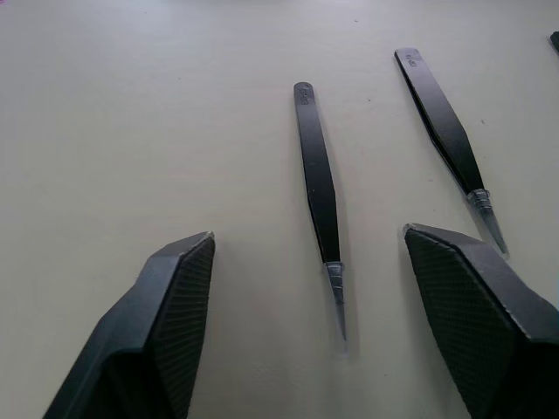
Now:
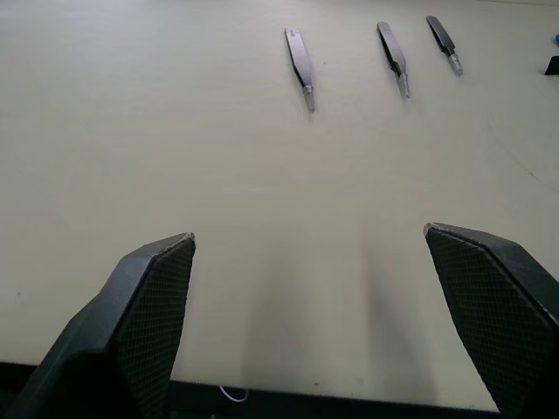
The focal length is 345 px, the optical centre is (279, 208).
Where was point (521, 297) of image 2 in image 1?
on the gripper
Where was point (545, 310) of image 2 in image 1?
on the gripper
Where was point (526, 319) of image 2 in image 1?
on the gripper
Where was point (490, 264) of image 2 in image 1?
on the gripper
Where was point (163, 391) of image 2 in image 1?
on the gripper
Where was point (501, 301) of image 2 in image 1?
on the gripper
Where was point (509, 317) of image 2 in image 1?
on the gripper
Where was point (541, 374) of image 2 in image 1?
on the gripper
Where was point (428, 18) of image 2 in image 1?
out of view
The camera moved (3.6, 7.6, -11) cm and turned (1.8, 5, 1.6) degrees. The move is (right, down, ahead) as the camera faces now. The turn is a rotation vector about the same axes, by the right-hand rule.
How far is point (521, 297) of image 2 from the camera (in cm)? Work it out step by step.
In image 1: it moves with the camera, so can't triangulate
Depth ≈ 6.1 cm
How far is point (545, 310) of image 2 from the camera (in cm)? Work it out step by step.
In image 1: it moves with the camera, so can't triangulate
Depth ≈ 5.7 cm
